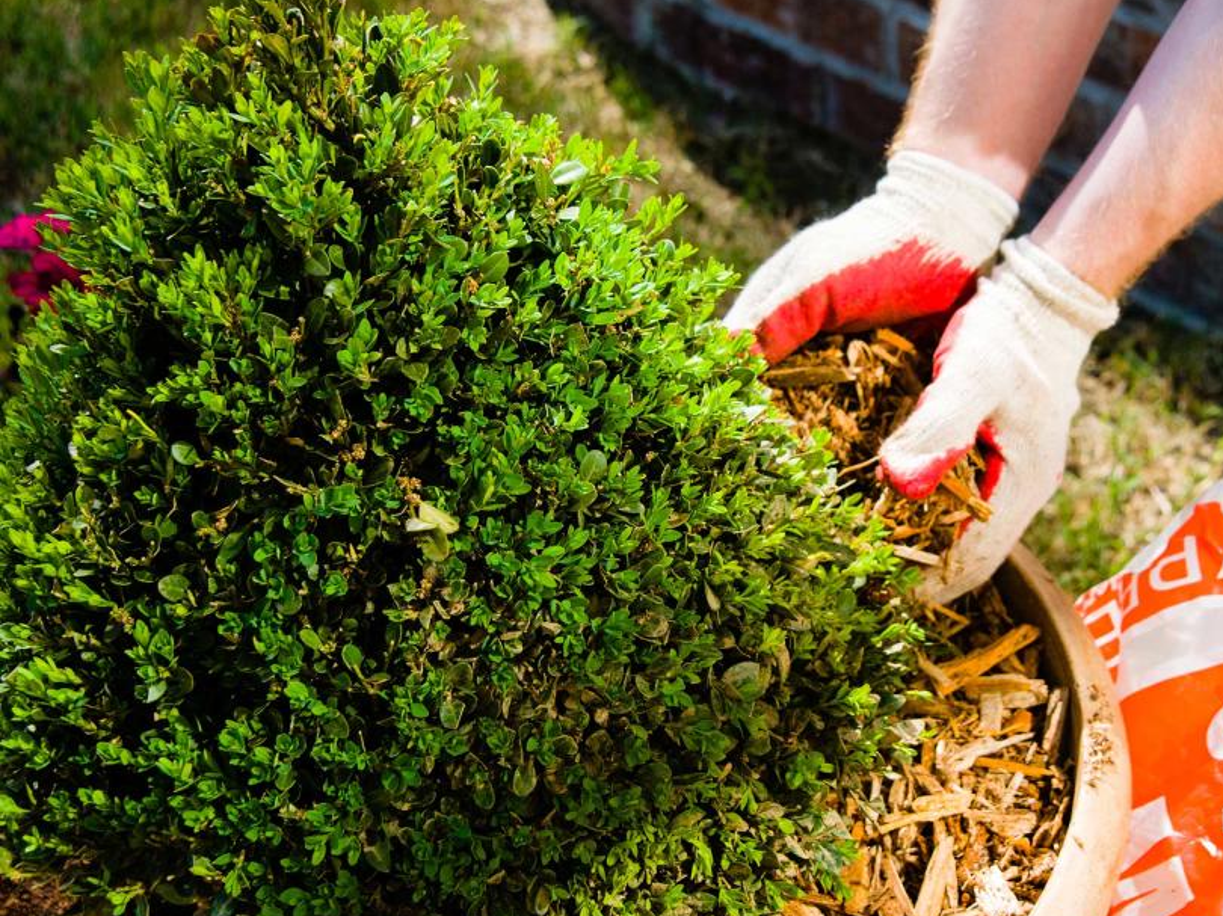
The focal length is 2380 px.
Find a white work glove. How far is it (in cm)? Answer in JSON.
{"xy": [1001, 399], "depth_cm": 114.3}
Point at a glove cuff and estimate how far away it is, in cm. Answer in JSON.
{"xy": [948, 195], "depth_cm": 120.8}
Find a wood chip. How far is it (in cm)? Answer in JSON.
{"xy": [992, 654], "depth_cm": 116.5}
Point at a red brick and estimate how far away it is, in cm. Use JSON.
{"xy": [797, 6], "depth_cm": 198.8}
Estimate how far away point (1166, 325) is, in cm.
186.8
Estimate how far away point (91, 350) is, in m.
0.966
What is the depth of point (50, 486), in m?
0.972
